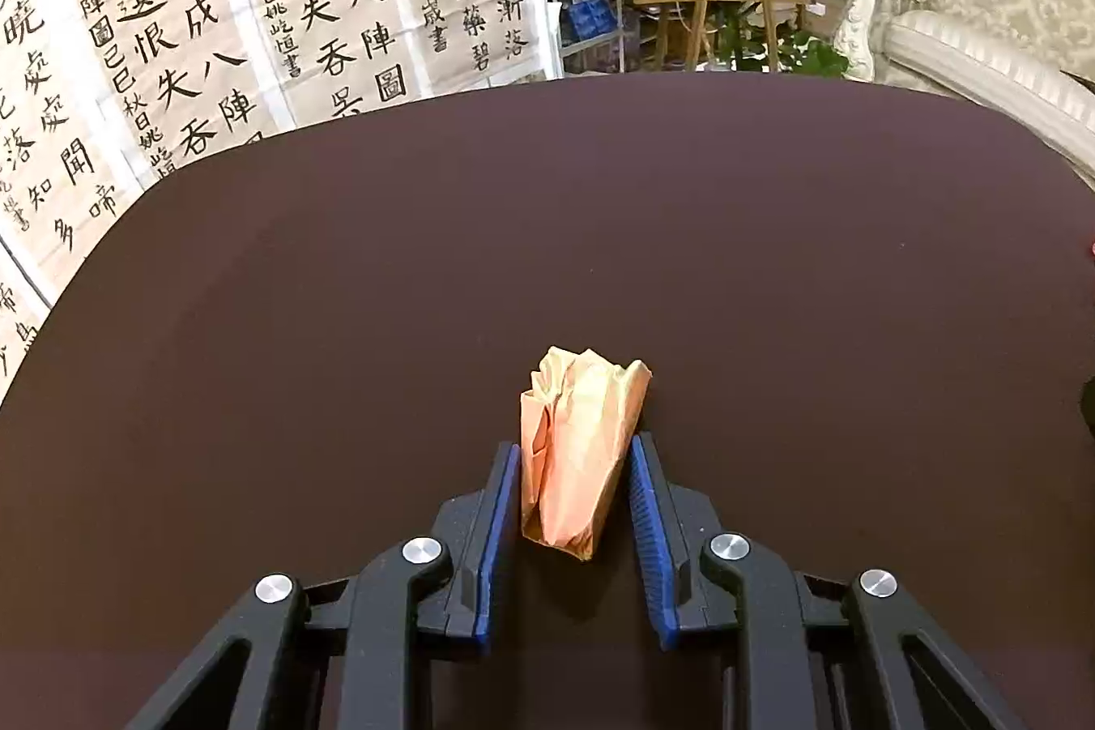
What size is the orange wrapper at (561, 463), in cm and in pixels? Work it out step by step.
Real span ≈ 4.9 cm
Edge pixels: (536, 541), (596, 354)
Span in the image = sqrt((596 - 536)^2 + (541 - 354)^2) = 196 px
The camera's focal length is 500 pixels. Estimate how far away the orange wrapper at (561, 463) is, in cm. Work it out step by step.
Distance = focal length * real span / span in the image = 500 * 4.9 / 196 = 12.5 cm
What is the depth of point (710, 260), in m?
0.174
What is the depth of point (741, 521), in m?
0.114
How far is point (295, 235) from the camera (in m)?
0.219
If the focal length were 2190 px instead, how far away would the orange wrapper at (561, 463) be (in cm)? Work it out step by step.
Distance = focal length * real span / span in the image = 2190 * 4.9 / 196 = 54.8 cm
